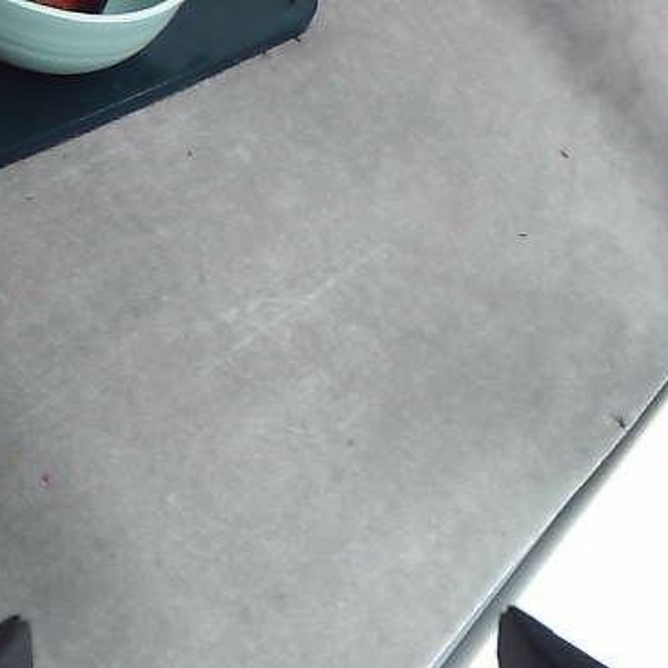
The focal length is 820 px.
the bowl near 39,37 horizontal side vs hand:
left
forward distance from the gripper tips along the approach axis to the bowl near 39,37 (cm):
21.9
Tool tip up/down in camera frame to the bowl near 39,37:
up
